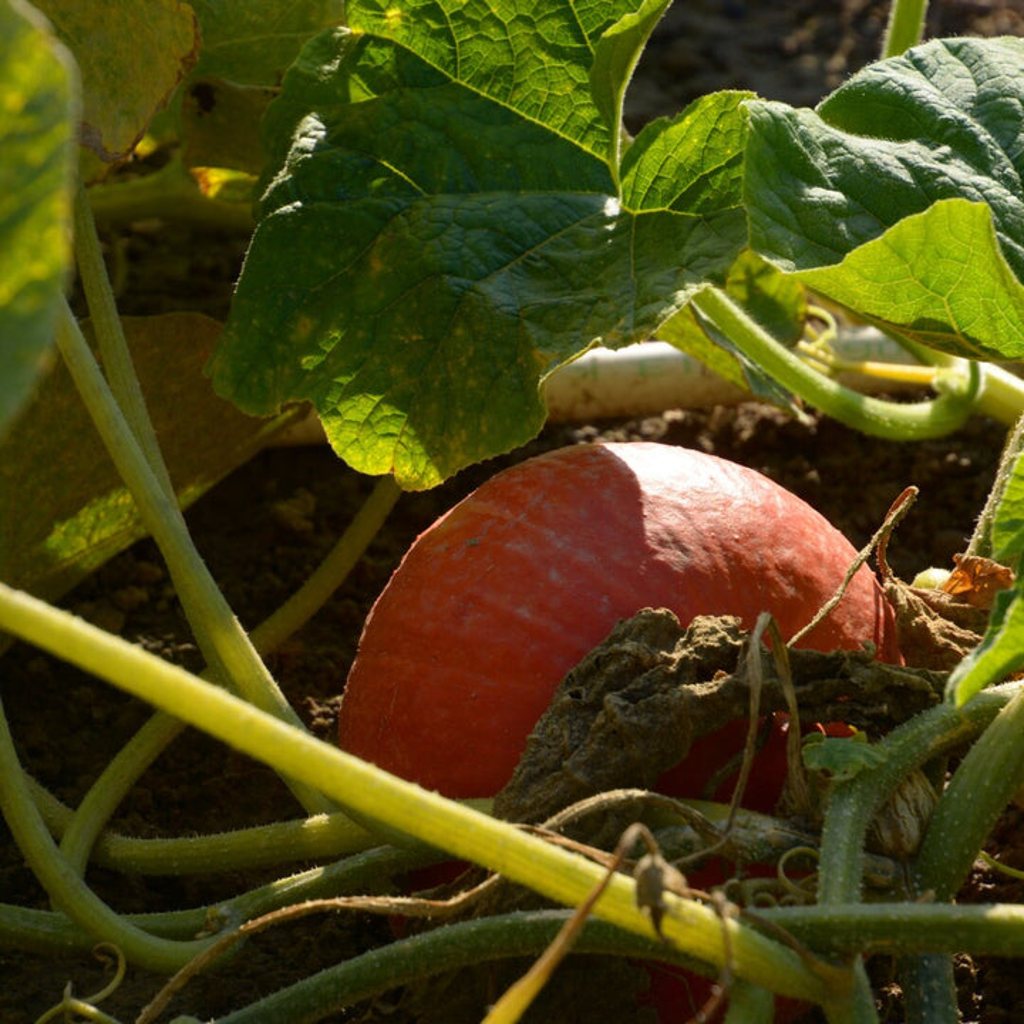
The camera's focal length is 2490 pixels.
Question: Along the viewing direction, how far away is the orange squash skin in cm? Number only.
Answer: 87.4

